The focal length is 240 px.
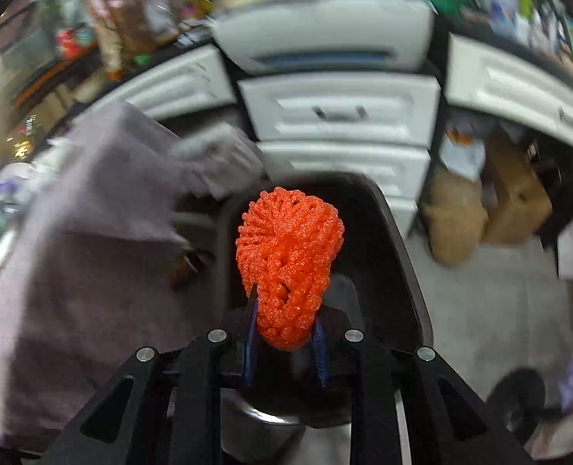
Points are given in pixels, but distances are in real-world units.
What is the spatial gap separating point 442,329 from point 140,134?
2.926ft

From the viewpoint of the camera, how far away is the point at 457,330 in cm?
58.4

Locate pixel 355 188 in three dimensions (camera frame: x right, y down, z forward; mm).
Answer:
(93, -59, 309)

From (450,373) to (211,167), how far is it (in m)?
0.69

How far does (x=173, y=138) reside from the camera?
32.4 cm

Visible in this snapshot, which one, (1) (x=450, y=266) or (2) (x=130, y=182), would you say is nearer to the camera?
(2) (x=130, y=182)

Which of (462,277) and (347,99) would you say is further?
(462,277)

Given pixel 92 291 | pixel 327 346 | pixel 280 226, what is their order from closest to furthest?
pixel 327 346
pixel 280 226
pixel 92 291

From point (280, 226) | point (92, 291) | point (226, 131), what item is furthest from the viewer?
point (226, 131)

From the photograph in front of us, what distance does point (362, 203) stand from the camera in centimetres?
31.4

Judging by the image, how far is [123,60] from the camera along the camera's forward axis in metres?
0.47

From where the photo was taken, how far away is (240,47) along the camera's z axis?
362 mm

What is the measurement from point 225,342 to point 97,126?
0.38 metres

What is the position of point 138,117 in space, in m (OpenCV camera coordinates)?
(-0.213, -0.167, 0.268)

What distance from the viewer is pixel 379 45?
29.9 centimetres

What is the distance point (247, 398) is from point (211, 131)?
0.61 metres

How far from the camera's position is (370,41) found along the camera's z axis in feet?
0.97

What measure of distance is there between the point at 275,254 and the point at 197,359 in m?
0.06

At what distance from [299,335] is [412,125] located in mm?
522

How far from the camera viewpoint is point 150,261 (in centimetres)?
23.9

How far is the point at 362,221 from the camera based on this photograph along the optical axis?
334 millimetres

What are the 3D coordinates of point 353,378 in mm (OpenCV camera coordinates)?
(20, 44, 61)

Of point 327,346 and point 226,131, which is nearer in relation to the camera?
point 327,346
